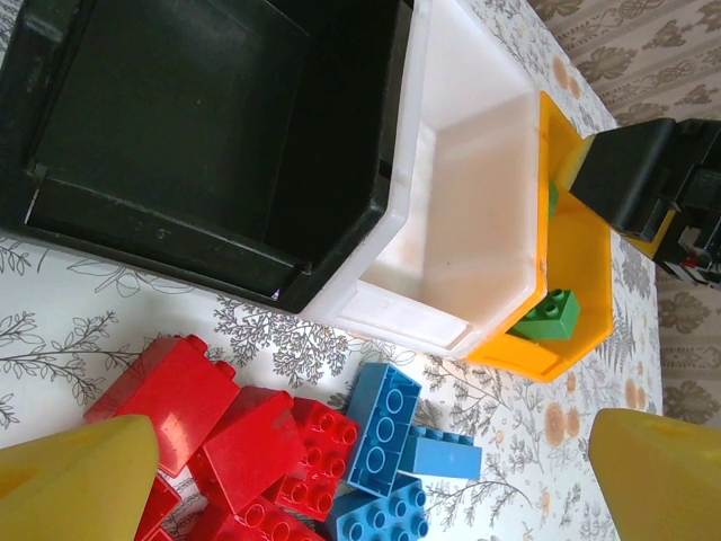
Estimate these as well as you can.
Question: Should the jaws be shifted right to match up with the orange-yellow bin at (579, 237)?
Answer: yes

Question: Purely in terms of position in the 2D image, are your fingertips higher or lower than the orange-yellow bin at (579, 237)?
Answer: lower

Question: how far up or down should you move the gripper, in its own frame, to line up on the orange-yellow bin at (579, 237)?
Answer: 0.057 meters down

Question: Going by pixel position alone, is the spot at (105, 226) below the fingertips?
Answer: no

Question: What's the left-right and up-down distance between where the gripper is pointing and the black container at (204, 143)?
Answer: 0.078 meters to the left, then 0.036 meters up

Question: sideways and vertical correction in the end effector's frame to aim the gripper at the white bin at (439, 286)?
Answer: 0.047 meters to the right, then 0.063 meters down

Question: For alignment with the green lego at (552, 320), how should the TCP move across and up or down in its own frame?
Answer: 0.126 meters to the right, then 0.088 meters down

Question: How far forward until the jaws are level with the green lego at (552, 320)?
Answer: 0.184 meters

